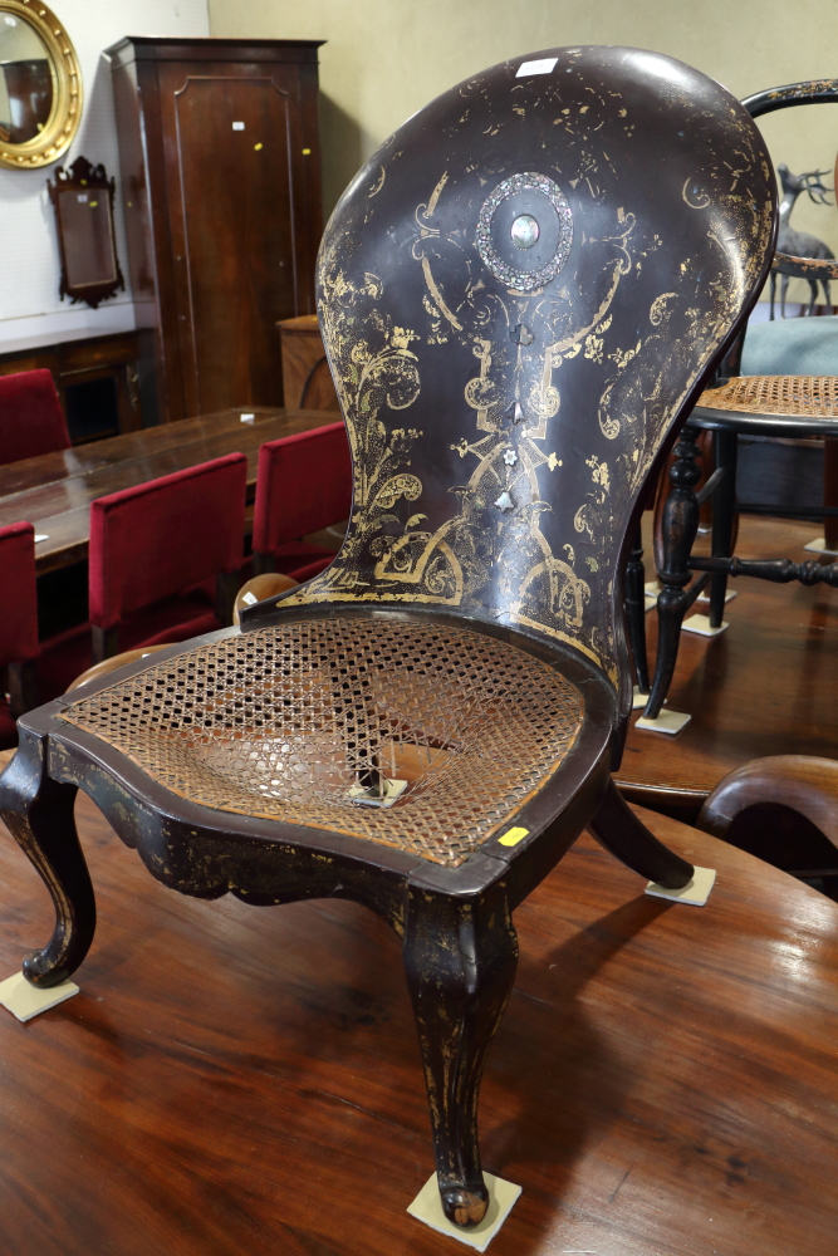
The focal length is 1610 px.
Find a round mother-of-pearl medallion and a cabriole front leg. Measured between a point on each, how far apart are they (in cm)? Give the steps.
Round mother-of-pearl medallion: at (524, 231), depth ≈ 147.9 cm
Cabriole front leg: at (457, 1026), depth ≈ 110.7 cm
Offset across the image ≈ 64.3 cm
Depth offset = 147.9 − 110.7 = 37.2 cm
Straight-line distance = √(offset across the image² + depth offset²) = √(64.3² + 37.2²) = 74.3 cm
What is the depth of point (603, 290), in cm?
143.7
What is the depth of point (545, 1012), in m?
1.356
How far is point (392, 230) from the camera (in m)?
1.518
